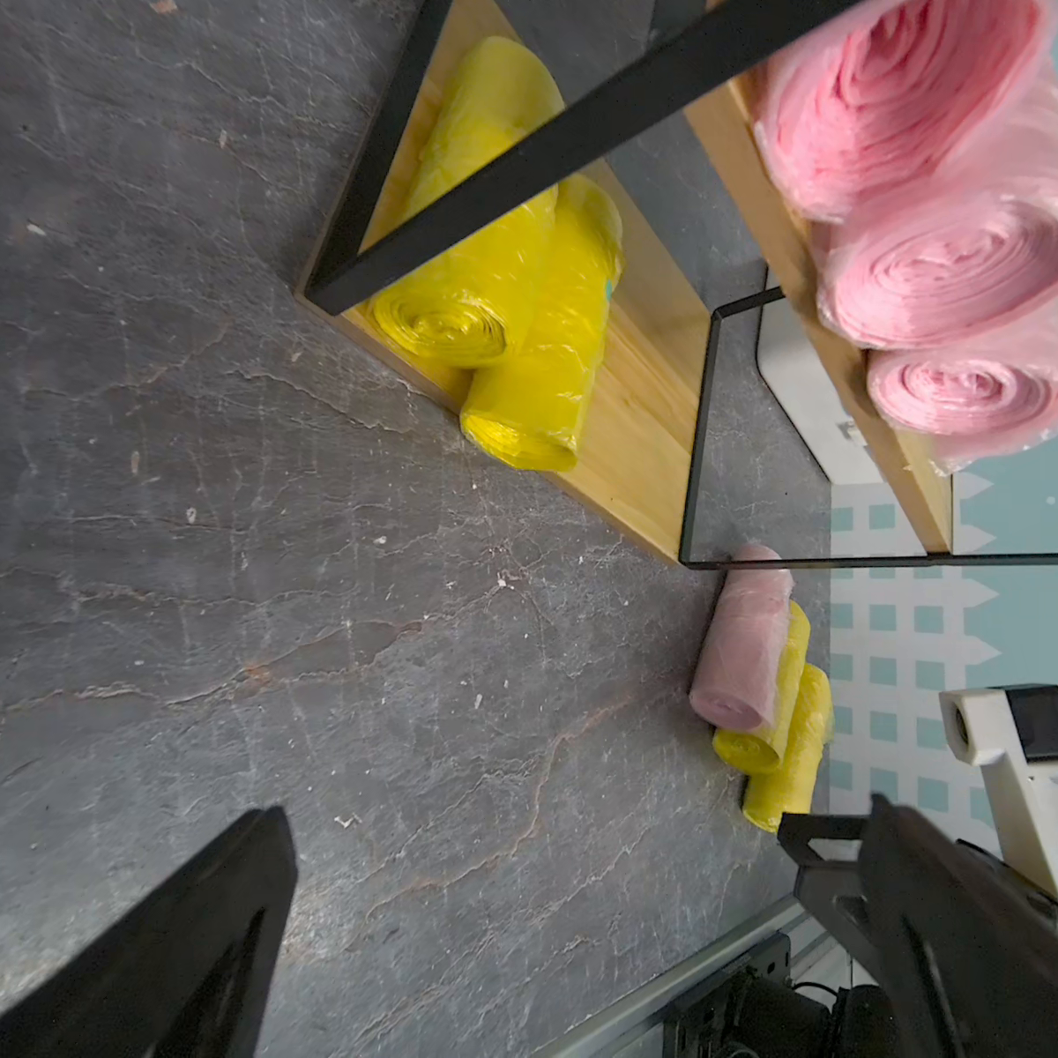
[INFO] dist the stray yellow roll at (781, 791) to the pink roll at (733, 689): 0.115 m
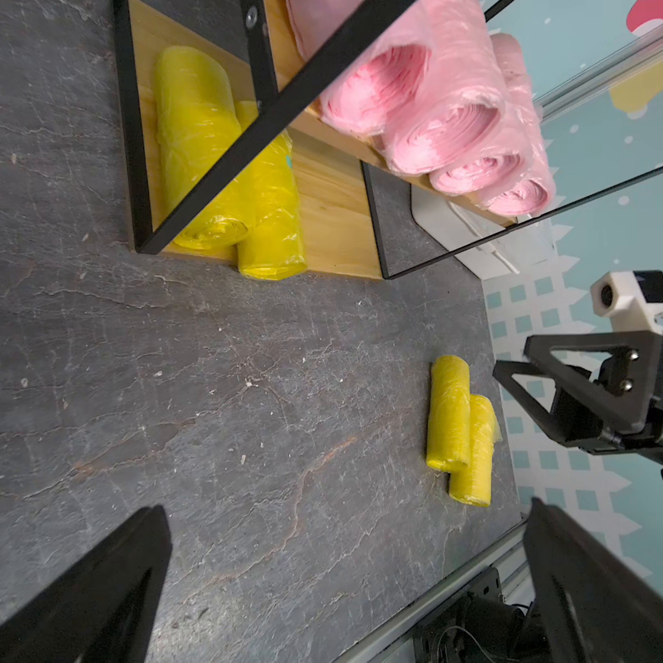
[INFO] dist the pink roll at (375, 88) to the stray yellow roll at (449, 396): 0.367 m
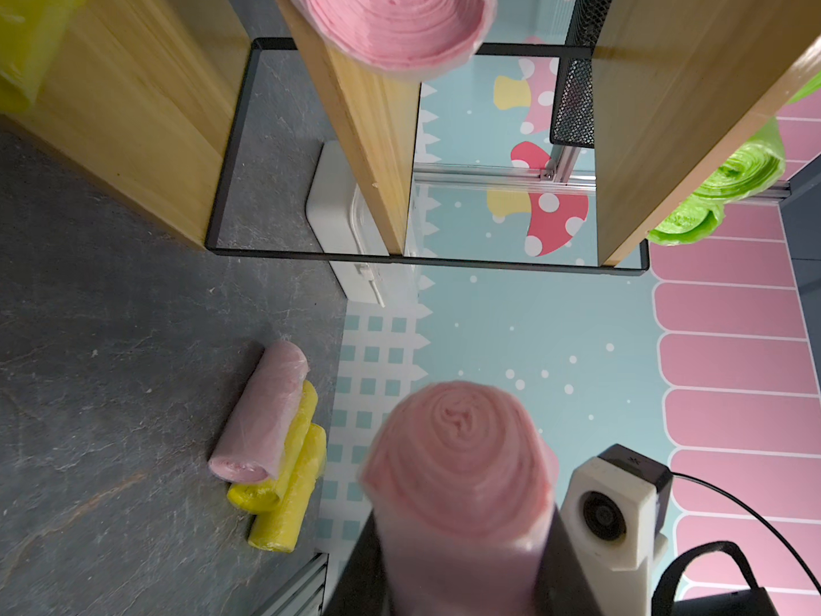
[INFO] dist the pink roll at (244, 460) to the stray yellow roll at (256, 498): 0.063 m
